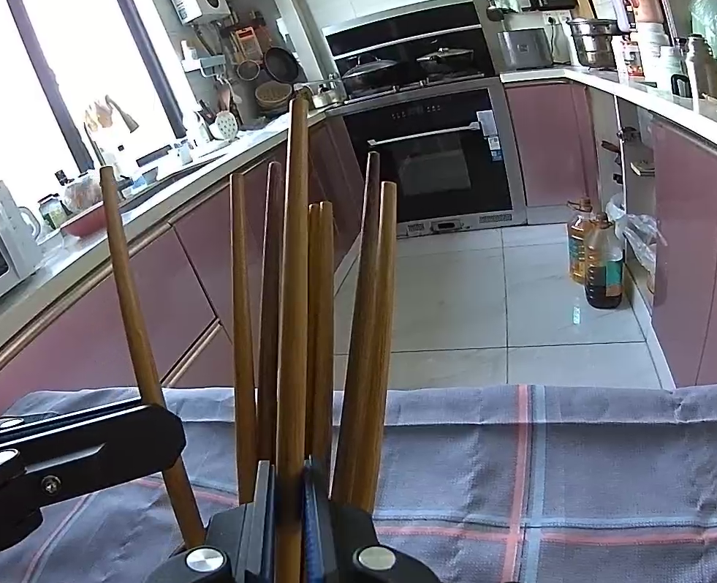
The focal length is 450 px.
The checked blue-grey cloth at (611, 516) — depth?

18.9 centimeters

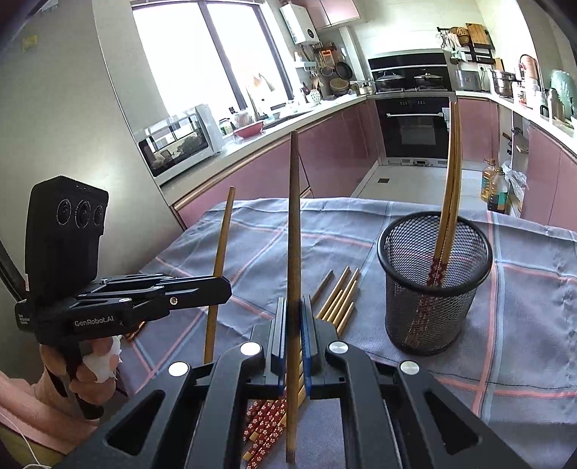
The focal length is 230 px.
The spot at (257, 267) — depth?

33.9 centimeters

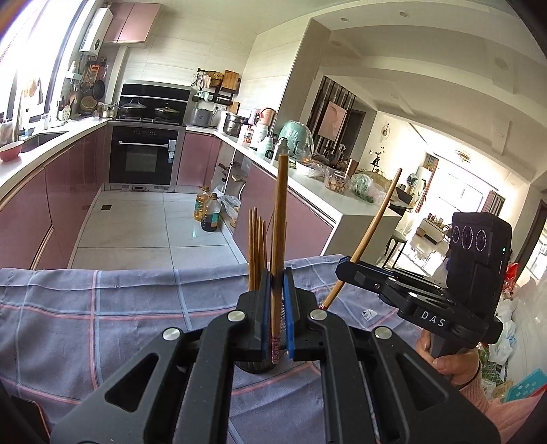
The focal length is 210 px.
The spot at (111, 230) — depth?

134.7 centimeters

